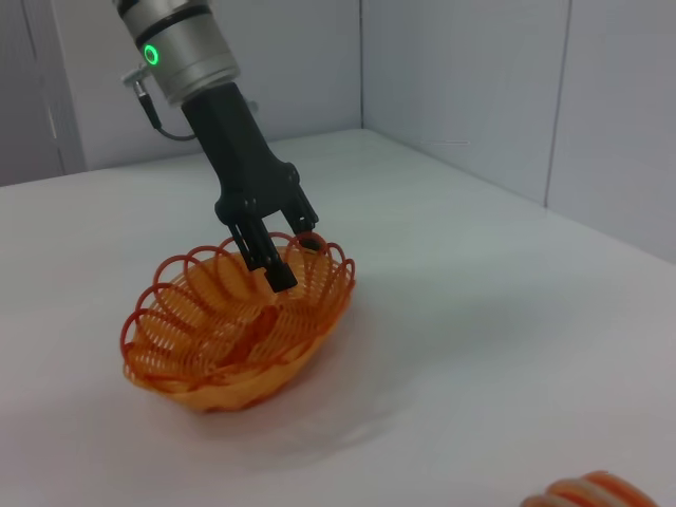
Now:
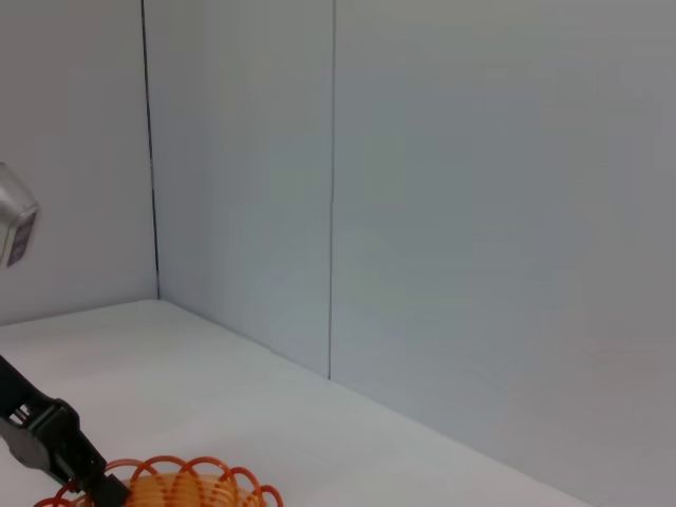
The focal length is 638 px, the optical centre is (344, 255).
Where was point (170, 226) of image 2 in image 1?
[375, 52]
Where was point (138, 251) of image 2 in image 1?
[344, 80]
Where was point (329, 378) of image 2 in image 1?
[544, 206]
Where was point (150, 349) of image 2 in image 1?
[361, 173]
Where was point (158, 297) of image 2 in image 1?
[363, 127]
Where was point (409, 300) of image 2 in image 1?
[653, 118]
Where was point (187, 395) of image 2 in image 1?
[403, 214]
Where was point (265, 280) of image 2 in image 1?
[478, 104]
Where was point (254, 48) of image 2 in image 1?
out of view
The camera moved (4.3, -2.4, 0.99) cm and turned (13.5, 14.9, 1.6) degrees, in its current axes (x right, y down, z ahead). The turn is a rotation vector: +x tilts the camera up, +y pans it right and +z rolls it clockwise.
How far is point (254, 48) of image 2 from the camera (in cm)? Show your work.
In image 1: out of view, so can't triangulate
Depth by eye ≈ 65.2 cm
